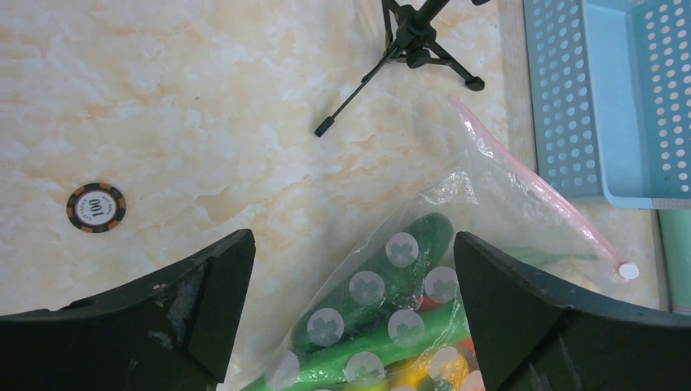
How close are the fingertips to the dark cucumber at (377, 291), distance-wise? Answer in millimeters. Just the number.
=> 144
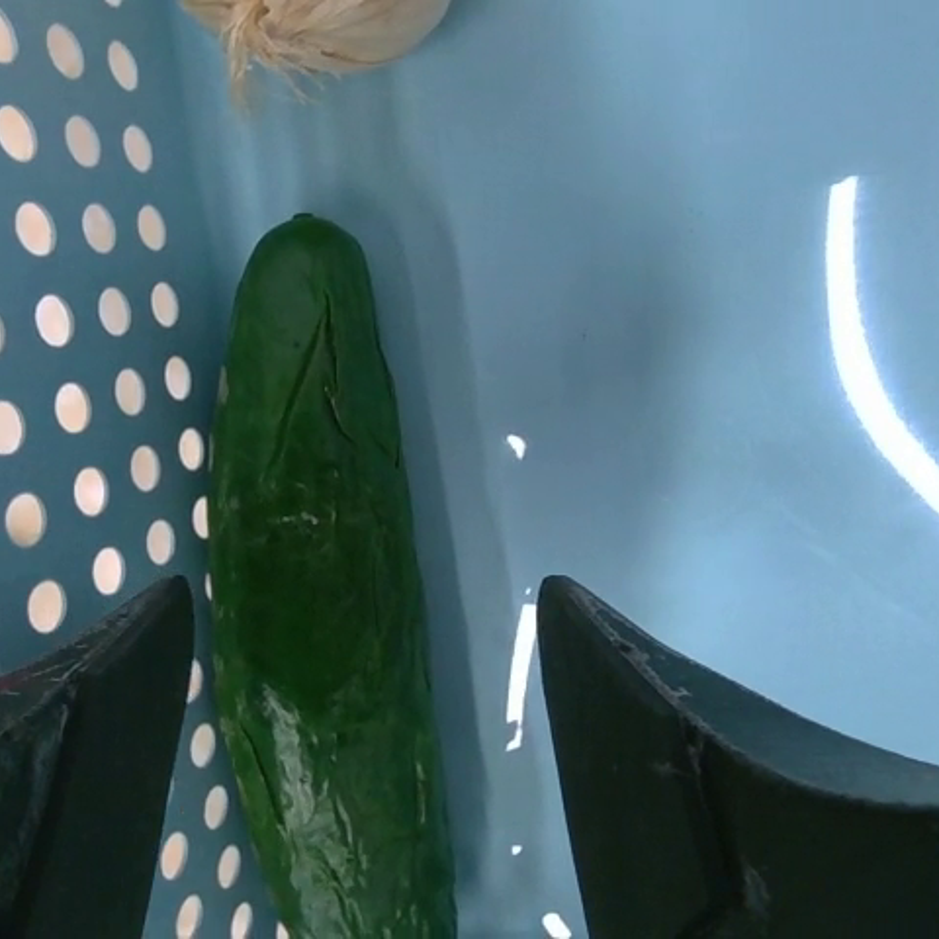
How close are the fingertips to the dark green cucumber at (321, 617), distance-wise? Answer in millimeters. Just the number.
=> 18
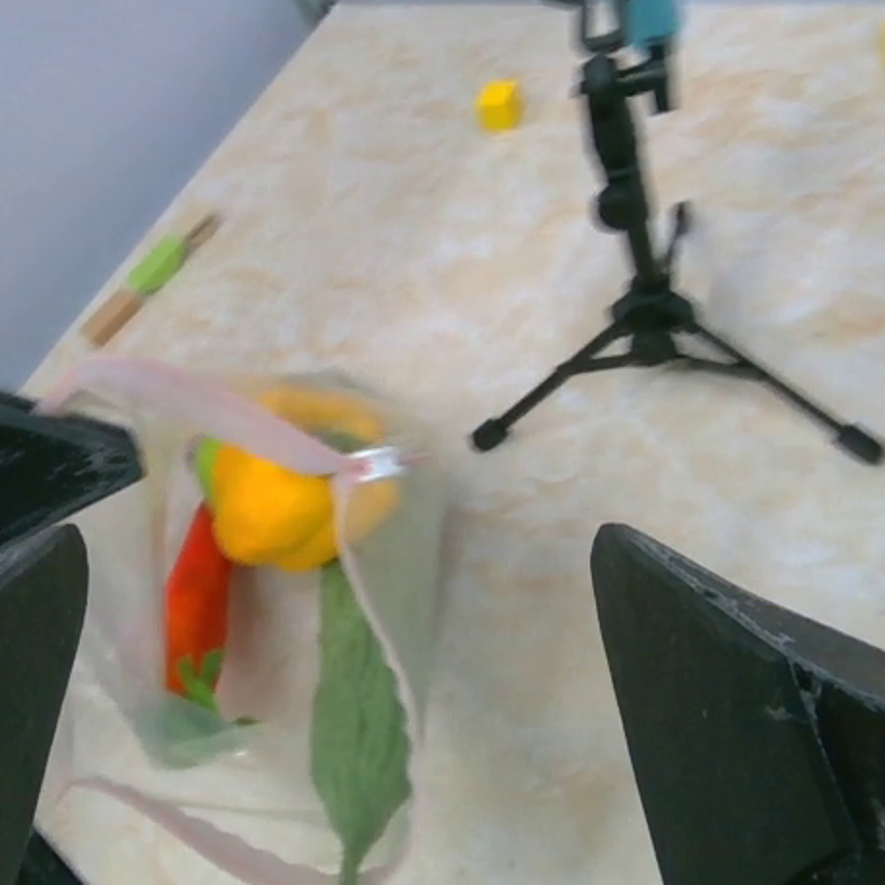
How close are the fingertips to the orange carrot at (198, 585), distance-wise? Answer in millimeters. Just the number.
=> 324
